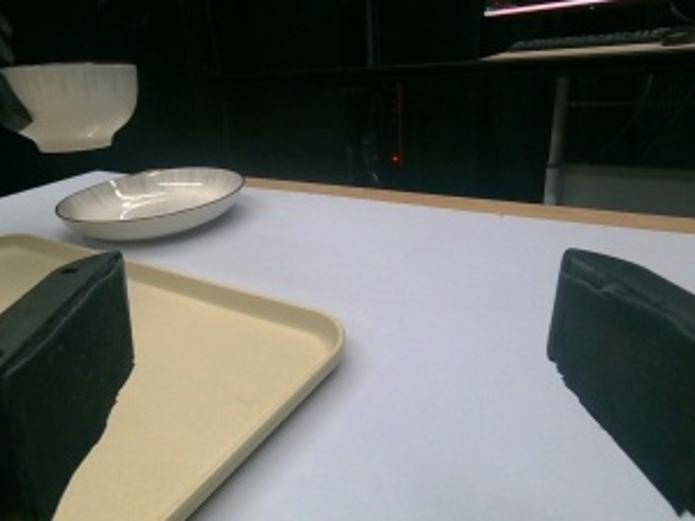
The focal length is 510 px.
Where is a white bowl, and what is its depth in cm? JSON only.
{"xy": [144, 204], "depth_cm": 54.9}
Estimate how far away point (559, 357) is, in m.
0.09
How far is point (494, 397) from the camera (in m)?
0.22
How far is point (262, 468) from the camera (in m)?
0.20
